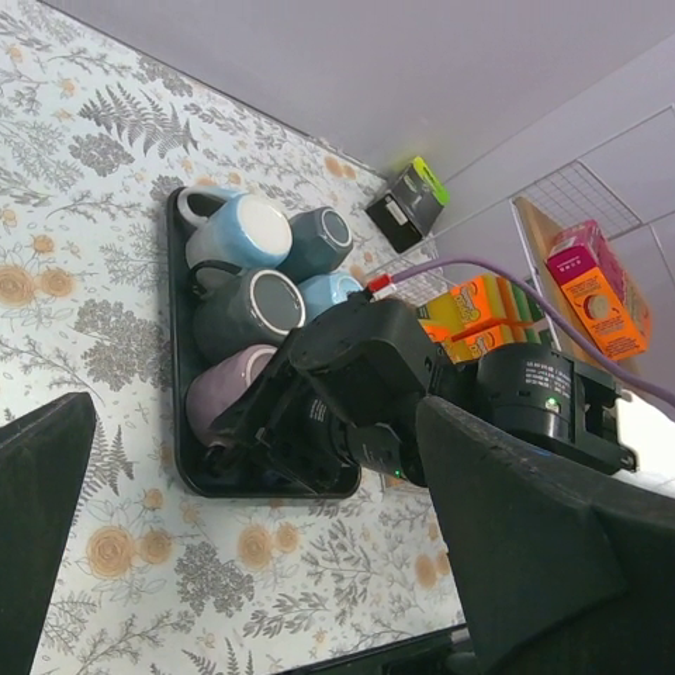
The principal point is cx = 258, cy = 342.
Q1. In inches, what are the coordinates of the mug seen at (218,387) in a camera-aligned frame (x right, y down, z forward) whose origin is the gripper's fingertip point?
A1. (-1.4, 0.9, 13.7)

